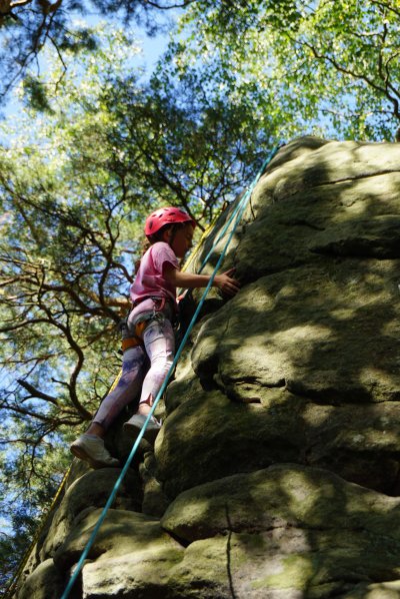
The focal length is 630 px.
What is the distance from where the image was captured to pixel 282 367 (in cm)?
305

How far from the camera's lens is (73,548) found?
2.79m

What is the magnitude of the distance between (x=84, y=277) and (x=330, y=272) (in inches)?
231

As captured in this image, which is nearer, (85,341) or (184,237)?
(184,237)

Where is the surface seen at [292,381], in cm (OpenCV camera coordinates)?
(44, 39, 296)

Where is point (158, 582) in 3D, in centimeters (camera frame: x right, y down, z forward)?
(-15, 106, 234)

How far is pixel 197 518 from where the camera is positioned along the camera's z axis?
250cm

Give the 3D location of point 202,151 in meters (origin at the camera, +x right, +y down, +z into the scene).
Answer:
(0.04, -2.18, 9.23)

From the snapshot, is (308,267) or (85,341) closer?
(308,267)

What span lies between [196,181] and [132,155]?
108 centimetres

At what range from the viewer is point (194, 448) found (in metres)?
2.90

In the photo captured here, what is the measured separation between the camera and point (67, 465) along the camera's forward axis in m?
8.52

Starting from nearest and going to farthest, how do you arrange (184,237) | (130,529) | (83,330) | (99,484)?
(130,529) → (99,484) → (184,237) → (83,330)

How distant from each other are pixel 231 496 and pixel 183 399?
94 cm

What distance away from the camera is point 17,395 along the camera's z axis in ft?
27.5

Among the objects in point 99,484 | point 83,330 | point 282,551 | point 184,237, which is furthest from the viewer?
point 83,330

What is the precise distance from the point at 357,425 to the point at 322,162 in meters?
2.40

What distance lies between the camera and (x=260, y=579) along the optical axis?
7.23ft

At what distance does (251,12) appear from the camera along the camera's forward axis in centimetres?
1002

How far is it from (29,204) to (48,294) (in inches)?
55.3

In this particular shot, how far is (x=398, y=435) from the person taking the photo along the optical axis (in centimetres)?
257

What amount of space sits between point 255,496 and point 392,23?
13.6 m
